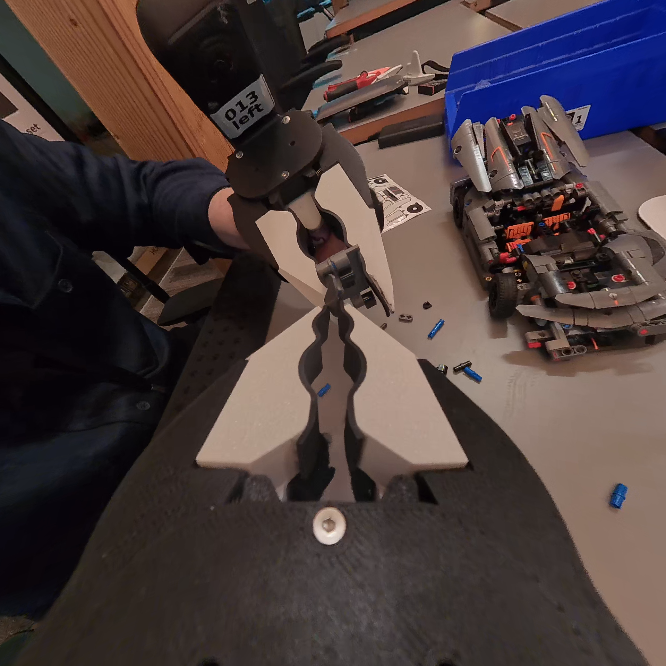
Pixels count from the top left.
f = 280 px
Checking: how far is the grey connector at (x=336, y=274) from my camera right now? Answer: About 16.0 centimetres.
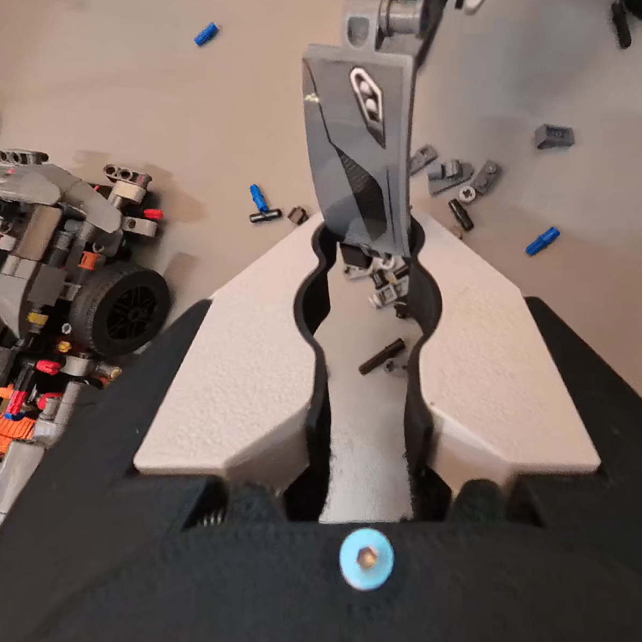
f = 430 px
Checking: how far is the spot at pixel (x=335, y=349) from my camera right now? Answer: About 20.9 centimetres.
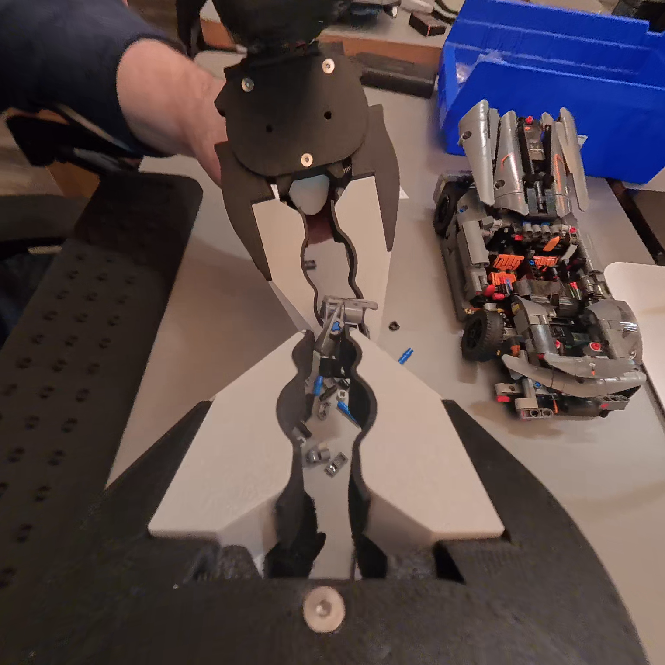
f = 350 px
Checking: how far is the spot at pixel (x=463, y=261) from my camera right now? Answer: About 32.6 centimetres.
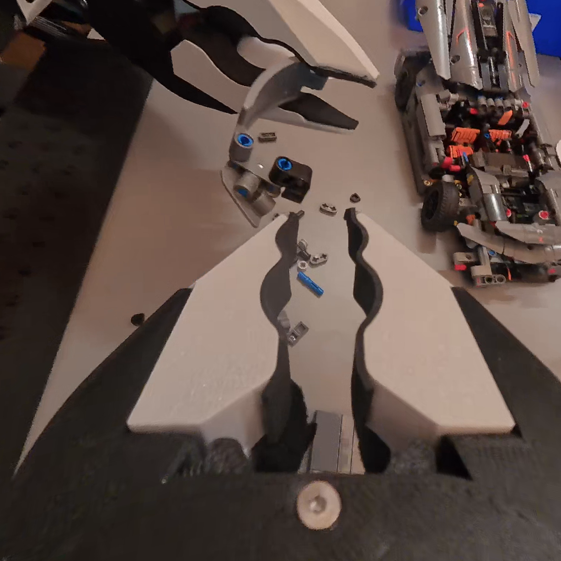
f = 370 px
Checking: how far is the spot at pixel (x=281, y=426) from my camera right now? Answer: About 23.5 centimetres.
